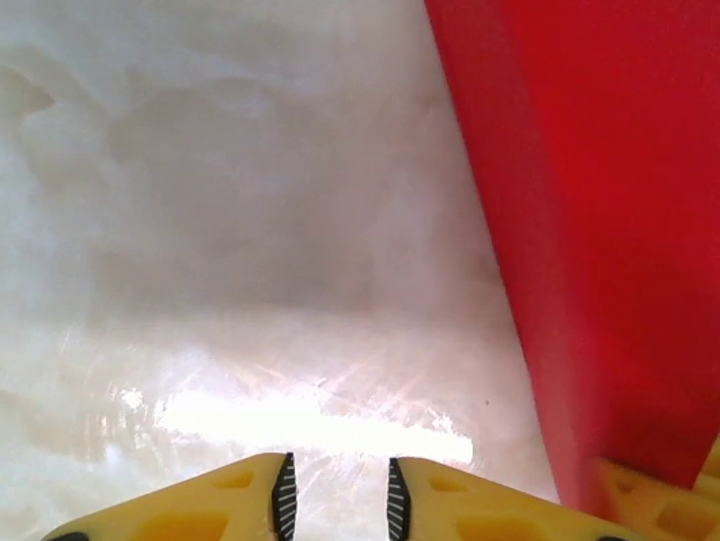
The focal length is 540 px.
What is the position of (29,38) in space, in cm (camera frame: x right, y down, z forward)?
(-6.7, -4.7, 10.6)

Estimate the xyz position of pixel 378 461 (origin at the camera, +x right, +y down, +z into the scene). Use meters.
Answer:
(0.005, 0.050, 0.137)

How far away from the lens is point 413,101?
0.389 feet

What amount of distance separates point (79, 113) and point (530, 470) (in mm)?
141

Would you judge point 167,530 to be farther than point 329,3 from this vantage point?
No

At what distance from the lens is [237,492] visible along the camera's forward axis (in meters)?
0.074

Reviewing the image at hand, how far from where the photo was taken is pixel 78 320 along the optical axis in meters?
0.120

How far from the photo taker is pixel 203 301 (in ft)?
0.402

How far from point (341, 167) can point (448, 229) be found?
0.094 feet

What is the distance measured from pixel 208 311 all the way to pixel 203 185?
2.9 centimetres

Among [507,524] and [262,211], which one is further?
[262,211]

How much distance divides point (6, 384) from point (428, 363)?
101 millimetres

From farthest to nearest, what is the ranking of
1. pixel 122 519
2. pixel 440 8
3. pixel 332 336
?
pixel 332 336 > pixel 440 8 > pixel 122 519

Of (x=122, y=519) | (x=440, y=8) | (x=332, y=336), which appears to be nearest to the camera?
(x=122, y=519)

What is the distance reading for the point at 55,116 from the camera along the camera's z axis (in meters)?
0.110

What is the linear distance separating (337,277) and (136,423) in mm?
61

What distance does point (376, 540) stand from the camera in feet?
0.469

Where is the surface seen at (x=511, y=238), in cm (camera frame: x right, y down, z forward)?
(3.3, -0.7, 11.9)

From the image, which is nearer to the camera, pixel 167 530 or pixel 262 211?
pixel 167 530

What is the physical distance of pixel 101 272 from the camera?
118mm

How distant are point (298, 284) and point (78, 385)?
0.190ft

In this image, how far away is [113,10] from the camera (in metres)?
0.107

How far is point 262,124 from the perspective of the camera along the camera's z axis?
4.56 inches
